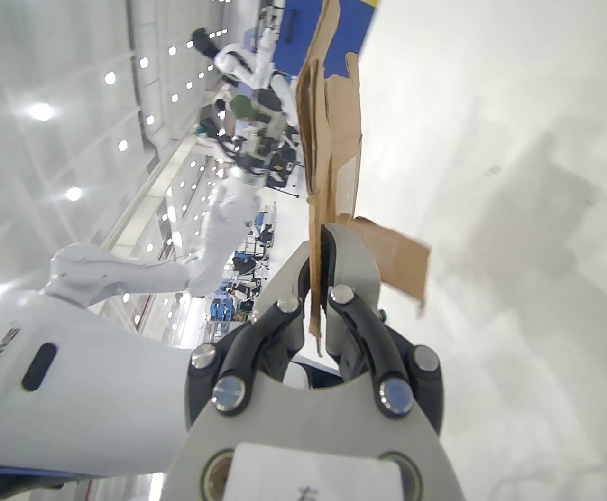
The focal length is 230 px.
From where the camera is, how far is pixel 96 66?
3.528 m

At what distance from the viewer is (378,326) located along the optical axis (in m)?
0.076

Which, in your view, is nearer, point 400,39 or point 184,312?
point 400,39

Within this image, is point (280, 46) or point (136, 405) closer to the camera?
point (136, 405)

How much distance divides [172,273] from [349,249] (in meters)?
0.607

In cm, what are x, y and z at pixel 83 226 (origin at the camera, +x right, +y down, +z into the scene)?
(-428.2, -29.4, 394.4)

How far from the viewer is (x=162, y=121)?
5.412 metres

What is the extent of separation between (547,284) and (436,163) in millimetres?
166

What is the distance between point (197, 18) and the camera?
17.534ft

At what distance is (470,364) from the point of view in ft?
0.654

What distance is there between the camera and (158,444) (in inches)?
12.79

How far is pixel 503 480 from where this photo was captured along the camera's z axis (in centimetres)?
15.4

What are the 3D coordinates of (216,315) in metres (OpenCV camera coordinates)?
(-2.356, 1.833, 5.588)

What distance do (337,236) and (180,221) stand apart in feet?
23.112

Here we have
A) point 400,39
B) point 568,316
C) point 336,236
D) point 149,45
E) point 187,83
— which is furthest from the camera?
point 187,83

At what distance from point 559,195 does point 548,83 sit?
9.3 cm

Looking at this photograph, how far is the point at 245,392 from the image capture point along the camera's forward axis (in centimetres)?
5.8
